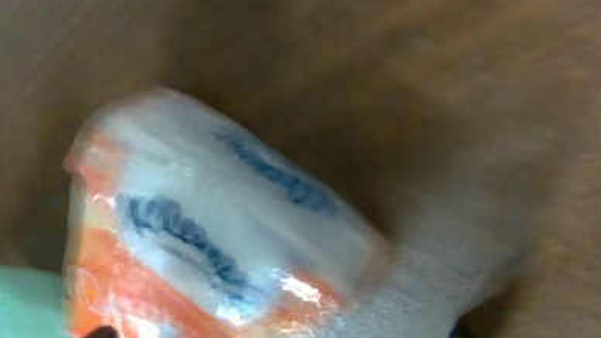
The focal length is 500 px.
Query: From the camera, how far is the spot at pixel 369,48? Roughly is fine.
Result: approx. 8 centimetres
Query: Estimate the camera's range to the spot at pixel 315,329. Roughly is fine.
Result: approx. 8 centimetres
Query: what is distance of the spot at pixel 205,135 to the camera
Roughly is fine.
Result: approx. 8 centimetres
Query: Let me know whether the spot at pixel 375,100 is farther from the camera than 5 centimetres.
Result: yes
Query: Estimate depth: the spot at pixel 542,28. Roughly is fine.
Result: approx. 7 centimetres
